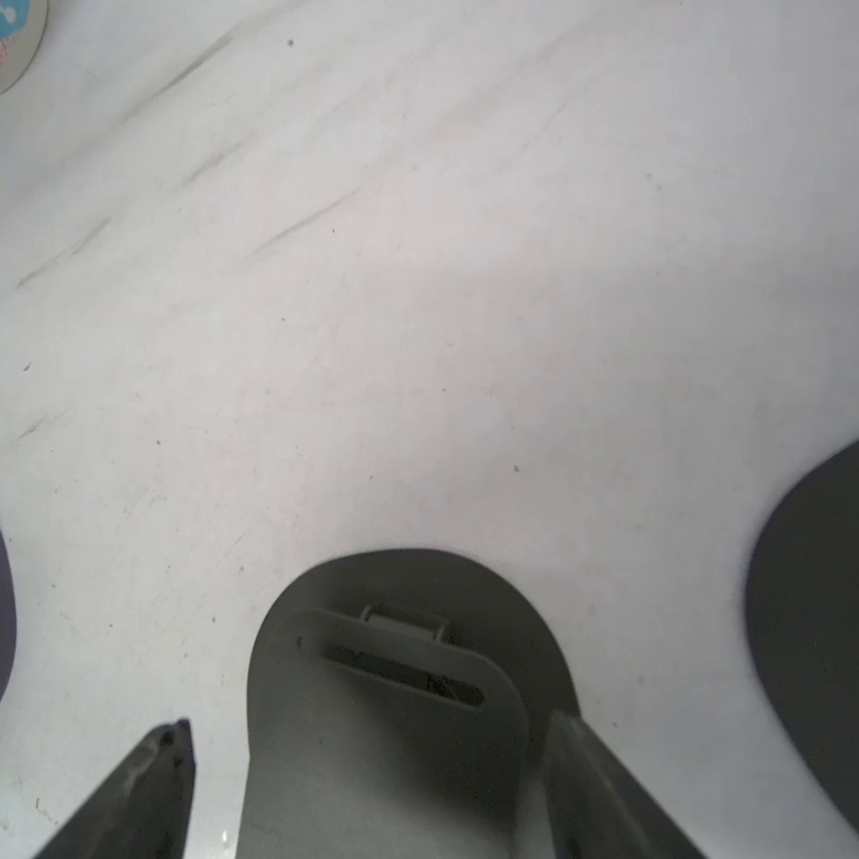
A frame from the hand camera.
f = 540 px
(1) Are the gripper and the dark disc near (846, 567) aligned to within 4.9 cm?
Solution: No
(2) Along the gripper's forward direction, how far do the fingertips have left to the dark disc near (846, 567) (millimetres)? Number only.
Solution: 20
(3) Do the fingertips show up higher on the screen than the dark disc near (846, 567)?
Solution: No
